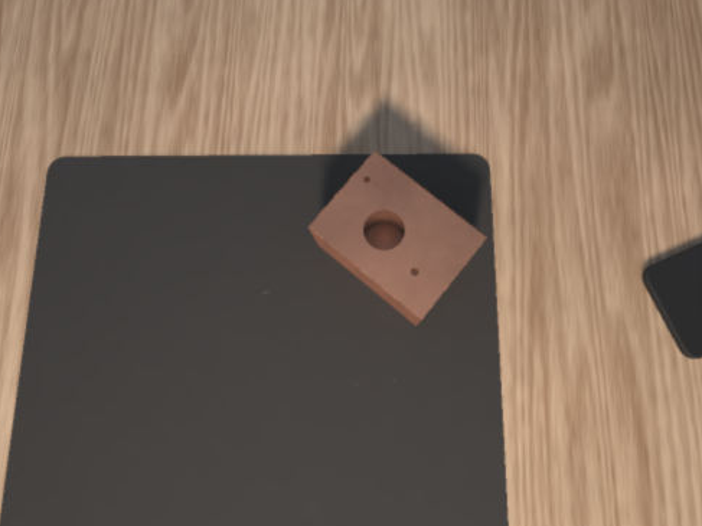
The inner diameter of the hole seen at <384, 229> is 2.5 cm.
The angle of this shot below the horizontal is 80 degrees.
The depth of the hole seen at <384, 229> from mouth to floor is 3.6 cm.
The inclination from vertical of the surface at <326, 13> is 90 degrees.
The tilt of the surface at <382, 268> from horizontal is 0 degrees.
